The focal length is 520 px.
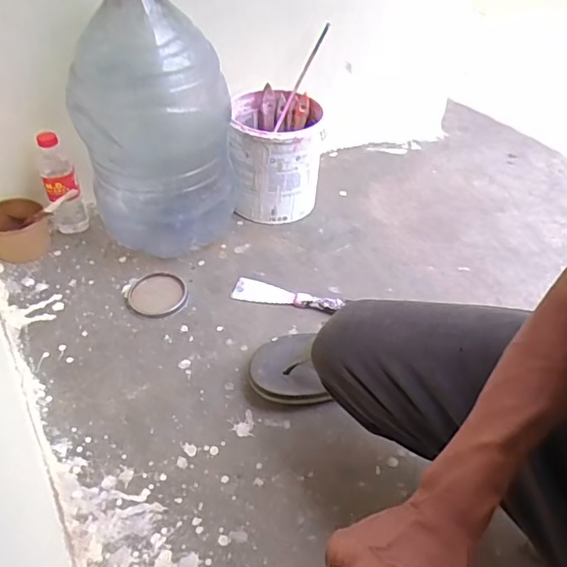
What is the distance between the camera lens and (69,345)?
0.783 meters

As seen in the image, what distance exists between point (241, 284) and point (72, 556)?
45.2 cm

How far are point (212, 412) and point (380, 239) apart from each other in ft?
1.493

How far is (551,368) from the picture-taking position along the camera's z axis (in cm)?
36.1

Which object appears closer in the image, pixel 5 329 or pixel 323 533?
pixel 323 533

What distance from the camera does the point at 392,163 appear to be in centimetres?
114.4

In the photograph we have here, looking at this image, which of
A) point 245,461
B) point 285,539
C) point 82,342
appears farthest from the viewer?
point 82,342

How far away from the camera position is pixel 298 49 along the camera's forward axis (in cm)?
100.7

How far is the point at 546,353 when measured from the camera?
1.201 feet

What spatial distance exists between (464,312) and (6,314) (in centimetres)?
67.7

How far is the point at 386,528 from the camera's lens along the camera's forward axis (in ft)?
1.090

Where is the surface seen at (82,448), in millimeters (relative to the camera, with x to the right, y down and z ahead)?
(-256, 211, 666)

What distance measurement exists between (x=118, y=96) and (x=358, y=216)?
49.4 cm

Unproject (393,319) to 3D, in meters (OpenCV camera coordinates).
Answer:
(0.114, 0.037, 0.543)

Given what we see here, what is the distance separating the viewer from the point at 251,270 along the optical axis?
899mm

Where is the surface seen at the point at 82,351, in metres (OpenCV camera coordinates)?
(-0.299, 0.101, 0.776)

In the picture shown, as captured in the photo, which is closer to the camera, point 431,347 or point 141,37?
point 431,347

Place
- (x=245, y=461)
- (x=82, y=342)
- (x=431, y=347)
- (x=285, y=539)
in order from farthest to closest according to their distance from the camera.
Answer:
(x=82, y=342) > (x=245, y=461) > (x=285, y=539) > (x=431, y=347)

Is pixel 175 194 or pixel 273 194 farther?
pixel 273 194

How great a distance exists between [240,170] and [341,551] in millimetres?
718

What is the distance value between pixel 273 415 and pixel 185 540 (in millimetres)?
192

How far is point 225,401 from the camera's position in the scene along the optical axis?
0.728 meters

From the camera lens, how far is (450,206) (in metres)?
1.071
